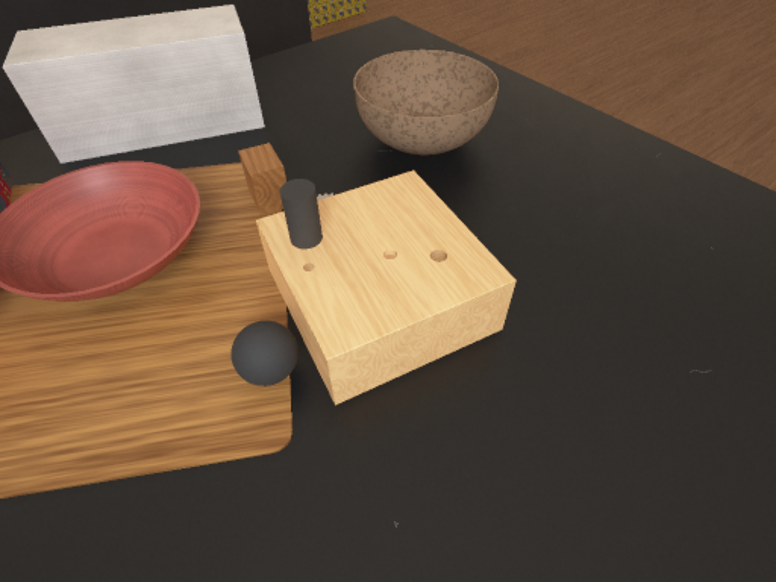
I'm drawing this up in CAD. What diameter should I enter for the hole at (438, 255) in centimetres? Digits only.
1

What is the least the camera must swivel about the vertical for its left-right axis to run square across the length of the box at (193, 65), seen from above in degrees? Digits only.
72

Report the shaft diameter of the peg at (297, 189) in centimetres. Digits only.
2

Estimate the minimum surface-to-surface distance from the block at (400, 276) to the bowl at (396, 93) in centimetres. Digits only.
6

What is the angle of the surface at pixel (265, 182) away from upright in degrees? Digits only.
0

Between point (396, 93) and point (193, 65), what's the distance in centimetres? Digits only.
20

